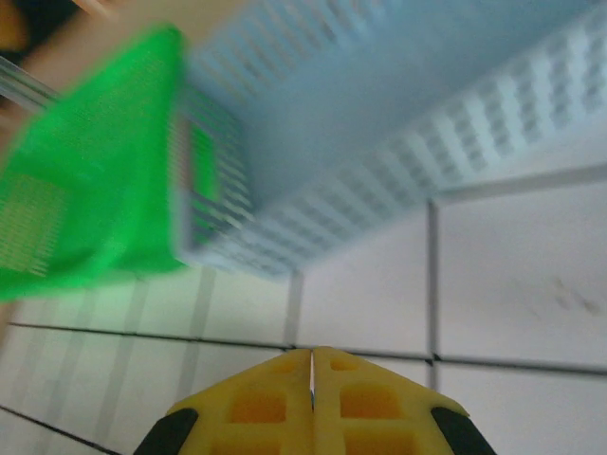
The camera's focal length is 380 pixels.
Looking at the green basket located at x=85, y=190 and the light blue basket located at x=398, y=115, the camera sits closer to the light blue basket.
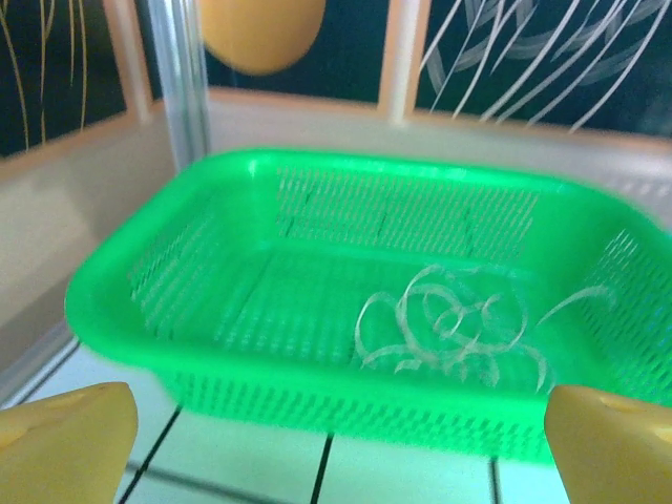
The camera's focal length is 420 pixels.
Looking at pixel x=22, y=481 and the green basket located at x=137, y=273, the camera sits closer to pixel x=22, y=481.
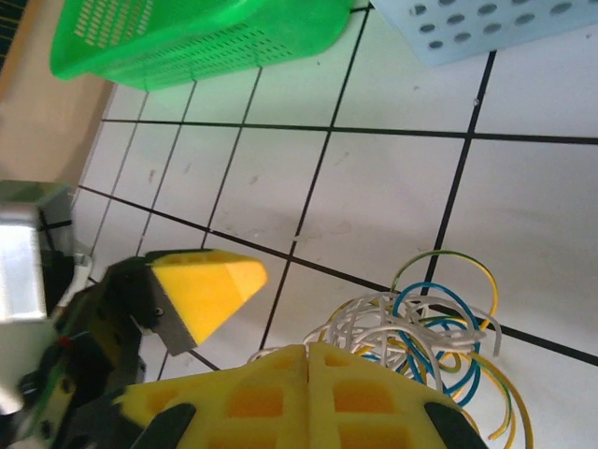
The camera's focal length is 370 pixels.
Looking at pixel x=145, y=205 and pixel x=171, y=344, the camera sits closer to pixel x=171, y=344.
